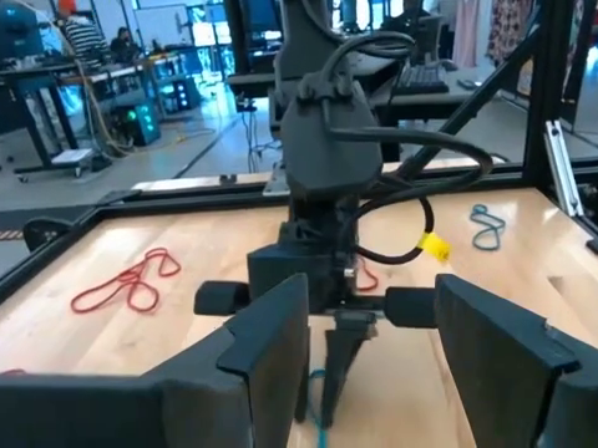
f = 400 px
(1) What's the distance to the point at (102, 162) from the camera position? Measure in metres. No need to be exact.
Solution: 4.2m
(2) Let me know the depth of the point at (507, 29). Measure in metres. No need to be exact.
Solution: 3.5m
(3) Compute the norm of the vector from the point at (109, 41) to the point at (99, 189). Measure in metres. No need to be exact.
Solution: 2.2m
